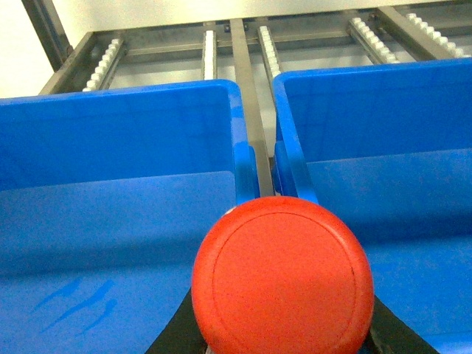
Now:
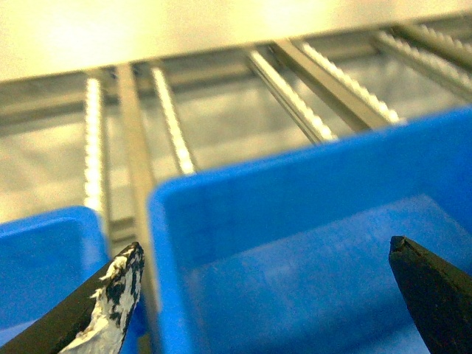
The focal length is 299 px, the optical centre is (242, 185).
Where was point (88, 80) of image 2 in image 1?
[206, 32]
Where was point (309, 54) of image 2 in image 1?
[413, 21]
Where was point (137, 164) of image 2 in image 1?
[245, 92]
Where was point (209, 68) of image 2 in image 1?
[310, 30]
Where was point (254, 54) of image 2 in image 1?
[355, 19]
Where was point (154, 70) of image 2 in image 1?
[261, 27]
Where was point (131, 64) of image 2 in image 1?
[243, 20]
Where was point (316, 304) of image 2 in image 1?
[383, 206]
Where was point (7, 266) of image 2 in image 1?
[172, 116]
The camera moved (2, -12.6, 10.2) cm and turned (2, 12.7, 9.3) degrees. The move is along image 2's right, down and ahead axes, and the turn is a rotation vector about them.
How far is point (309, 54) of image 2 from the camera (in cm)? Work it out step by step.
Same point in image 1: (413, 21)
Lens distortion: small
Corrected for the turn = (413, 21) rotated by (-2, -12.7, -9.3) degrees = (308, 29)
Parallax in y = 29 - 54 = -25 px
Pixels from centre = 29 - 185 = -156 px
Depth = (focal length × move down - pixels from centre × move ahead) / parallax = (299 × (-12.6) - (-156) × 10.2) / (-25) = (-3767.4 - (-1591.2)) / (-25) = -2176.2 / (-25) = 87.0 cm
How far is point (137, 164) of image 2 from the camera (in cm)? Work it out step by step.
Same point in image 1: (245, 92)
Lens distortion: small
Corrected for the turn = (245, 92) rotated by (-2, -12.7, -9.3) degrees = (164, 107)
Parallax in y = 107 - 164 = -57 px
Pixels from centre = 107 - 185 = -78 px
Depth = (focal length × move down - pixels from centre × move ahead) / parallax = (299 × (-12.6) - (-78) × 10.2) / (-57) = (-3767.4 - (-795.6)) / (-57) = -2971.8 / (-57) = 52.1 cm
